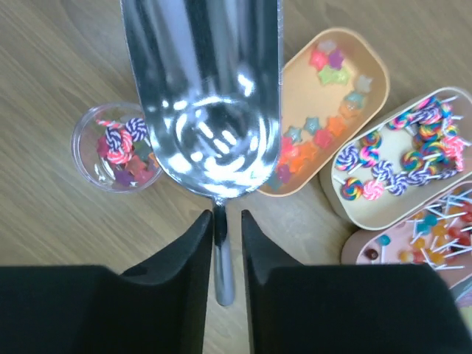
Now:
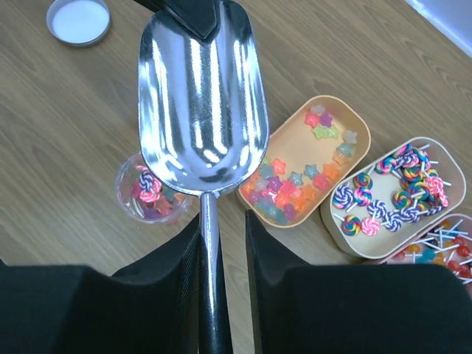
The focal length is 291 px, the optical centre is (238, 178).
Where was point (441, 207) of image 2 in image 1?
[455, 172]
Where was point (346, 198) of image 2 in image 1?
[350, 158]
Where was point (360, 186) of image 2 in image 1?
[367, 145]
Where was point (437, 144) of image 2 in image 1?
[465, 97]
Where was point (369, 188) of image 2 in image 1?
[377, 147]
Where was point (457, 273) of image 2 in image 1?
[456, 239]
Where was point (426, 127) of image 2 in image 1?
[453, 72]
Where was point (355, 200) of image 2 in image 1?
[359, 161]
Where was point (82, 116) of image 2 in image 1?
[24, 48]
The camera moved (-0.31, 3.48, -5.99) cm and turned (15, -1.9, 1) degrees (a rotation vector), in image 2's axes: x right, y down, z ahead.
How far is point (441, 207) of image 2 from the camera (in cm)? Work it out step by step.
Match in image 1: (455, 172)
Lens distortion: small
Corrected for the turn = (455, 172) rotated by (-15, 1.9, -1) degrees = (477, 246)
Shift in y = 246 − 207 = 39 px
Pixels from centre = 246 − 178 = 68 px
Depth = (focal length × move down − pixels from centre × move ahead) / shift = (291 × 3.48 − 68 × (-5.99)) / 39 = (1012.68 − (-407.32)) / 39 = 1420 / 39 = 36.4 cm
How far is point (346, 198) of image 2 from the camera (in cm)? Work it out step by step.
Match in image 1: (350, 158)
Lens distortion: small
Corrected for the turn = (350, 158) rotated by (-15, 1.9, -1) degrees = (363, 233)
Shift in y = 233 − 198 = 35 px
Pixels from centre = 233 − 178 = 55 px
Depth = (focal length × move down − pixels from centre × move ahead) / shift = (291 × 3.48 − 55 × (-5.99)) / 35 = (1012.68 − (-329.45)) / 35 = 1342.13 / 35 = 38.3 cm
